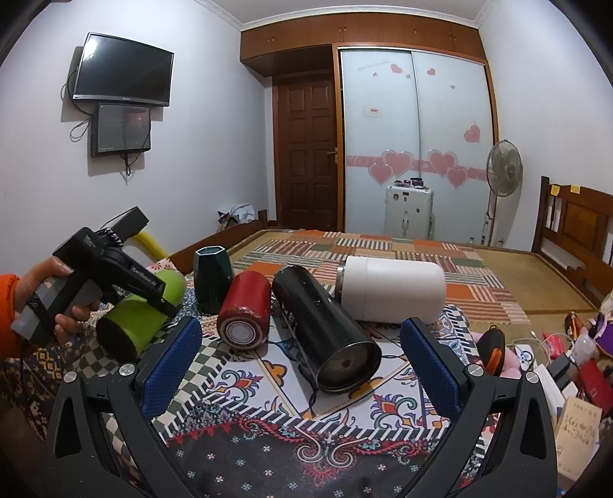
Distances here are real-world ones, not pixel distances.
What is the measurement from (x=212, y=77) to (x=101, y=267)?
217.4 centimetres

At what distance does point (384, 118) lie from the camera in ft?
5.82

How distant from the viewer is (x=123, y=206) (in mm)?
1072

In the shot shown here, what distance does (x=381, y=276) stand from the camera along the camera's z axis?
0.867ft

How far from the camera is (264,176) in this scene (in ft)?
9.29

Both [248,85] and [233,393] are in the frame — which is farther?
[248,85]

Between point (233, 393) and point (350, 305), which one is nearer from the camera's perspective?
point (233, 393)

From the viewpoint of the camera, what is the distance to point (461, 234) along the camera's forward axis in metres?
1.85

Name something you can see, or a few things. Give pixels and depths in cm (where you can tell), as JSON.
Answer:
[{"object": "dark green hexagonal cup", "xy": [213, 278], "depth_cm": 32.1}, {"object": "white cup", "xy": [391, 289], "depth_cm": 25.5}, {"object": "striped mat", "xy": [383, 253]}, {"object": "patterned cloth", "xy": [268, 433], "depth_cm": 14.9}, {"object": "red cup", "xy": [245, 310], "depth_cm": 23.6}, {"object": "black cup", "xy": [326, 330], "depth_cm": 19.4}]

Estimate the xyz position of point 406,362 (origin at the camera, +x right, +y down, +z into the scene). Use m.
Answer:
(0.116, 0.118, 0.220)

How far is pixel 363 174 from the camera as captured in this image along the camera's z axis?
202.3cm

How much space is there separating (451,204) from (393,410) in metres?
2.18

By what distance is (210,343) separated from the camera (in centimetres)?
26.1

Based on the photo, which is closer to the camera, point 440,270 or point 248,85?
point 440,270

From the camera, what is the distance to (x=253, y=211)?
2139mm

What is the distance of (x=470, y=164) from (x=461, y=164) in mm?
96

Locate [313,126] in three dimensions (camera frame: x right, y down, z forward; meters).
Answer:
(0.168, -1.507, 2.522)

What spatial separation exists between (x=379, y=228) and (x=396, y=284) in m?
2.00
